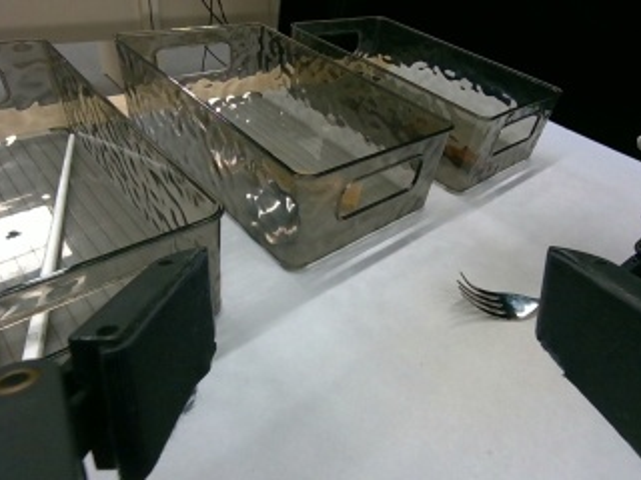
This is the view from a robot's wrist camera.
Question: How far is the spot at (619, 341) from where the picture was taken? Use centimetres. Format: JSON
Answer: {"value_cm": 7.4}

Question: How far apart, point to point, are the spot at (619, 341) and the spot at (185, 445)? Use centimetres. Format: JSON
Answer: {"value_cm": 18.7}

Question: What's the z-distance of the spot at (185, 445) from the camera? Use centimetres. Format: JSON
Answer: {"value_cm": 20.1}

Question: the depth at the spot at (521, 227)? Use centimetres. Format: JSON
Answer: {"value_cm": 36.8}

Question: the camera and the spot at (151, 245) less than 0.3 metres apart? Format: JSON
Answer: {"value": true}

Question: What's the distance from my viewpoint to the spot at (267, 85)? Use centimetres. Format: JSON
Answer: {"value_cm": 48.7}

